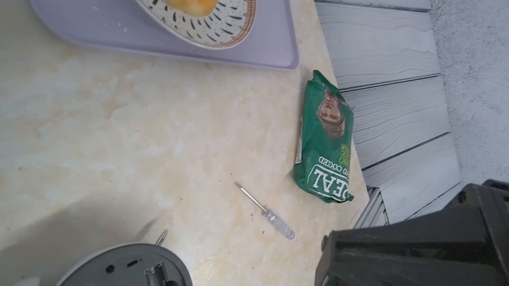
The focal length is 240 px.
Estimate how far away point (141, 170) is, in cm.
26.3
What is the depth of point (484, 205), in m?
0.121
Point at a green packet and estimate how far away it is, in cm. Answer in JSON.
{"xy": [322, 161], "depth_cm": 46.0}
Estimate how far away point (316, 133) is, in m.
0.463
